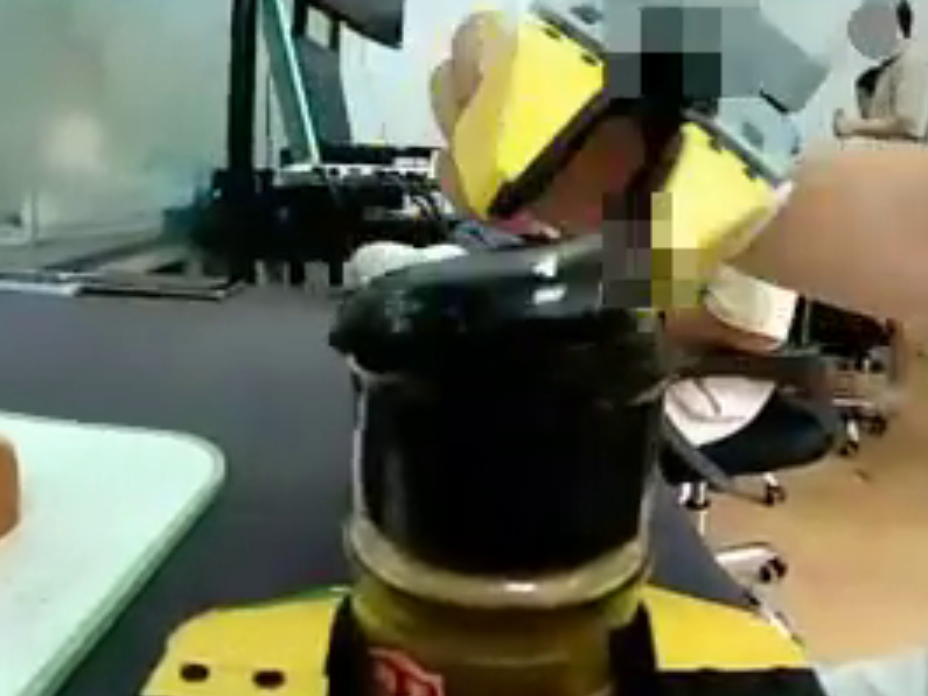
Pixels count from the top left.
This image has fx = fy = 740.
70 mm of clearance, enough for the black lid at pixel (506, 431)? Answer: yes
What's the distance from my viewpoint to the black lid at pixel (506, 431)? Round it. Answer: ~0.08 m
